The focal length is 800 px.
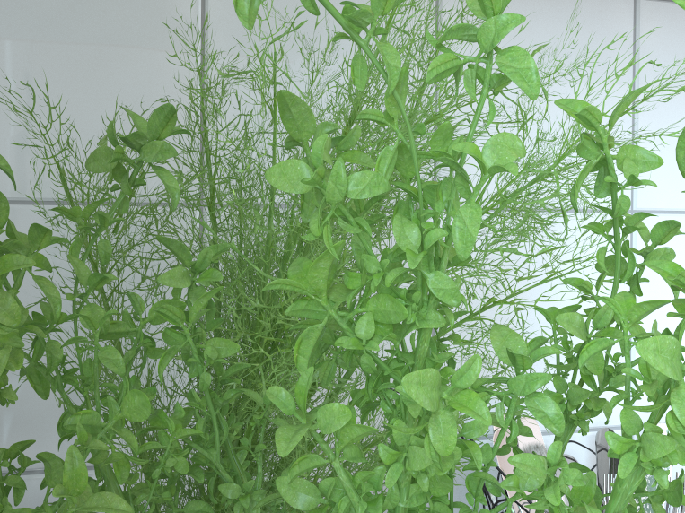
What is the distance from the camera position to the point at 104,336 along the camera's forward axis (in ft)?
0.64

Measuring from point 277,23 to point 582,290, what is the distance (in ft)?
1.41

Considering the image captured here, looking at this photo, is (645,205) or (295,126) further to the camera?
(645,205)

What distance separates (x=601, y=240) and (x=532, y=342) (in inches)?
19.4

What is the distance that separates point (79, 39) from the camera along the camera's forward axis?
54 cm

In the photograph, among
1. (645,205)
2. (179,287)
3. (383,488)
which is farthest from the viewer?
(645,205)

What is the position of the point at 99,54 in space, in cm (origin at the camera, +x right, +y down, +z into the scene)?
(-17, -14, 55)

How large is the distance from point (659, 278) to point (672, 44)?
205mm

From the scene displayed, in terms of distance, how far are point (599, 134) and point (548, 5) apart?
516 millimetres

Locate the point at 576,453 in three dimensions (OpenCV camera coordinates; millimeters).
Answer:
(198, 166, 689)

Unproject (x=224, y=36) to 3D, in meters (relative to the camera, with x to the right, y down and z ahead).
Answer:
(-0.09, -0.16, 0.57)

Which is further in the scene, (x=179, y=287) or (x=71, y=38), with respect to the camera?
(x=71, y=38)

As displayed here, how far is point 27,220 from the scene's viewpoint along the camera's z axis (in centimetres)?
54

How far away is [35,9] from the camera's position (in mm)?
531

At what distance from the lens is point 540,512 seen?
0.22 meters

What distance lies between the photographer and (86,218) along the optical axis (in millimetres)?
199

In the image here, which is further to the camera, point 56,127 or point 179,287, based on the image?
point 56,127

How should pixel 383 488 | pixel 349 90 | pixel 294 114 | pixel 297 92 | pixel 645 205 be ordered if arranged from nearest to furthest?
pixel 294 114, pixel 349 90, pixel 297 92, pixel 383 488, pixel 645 205

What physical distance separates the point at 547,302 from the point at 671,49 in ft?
0.82

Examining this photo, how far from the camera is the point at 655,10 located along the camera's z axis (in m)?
0.70

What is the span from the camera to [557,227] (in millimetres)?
673

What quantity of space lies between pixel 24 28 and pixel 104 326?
1.34ft

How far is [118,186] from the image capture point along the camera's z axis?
0.22 meters
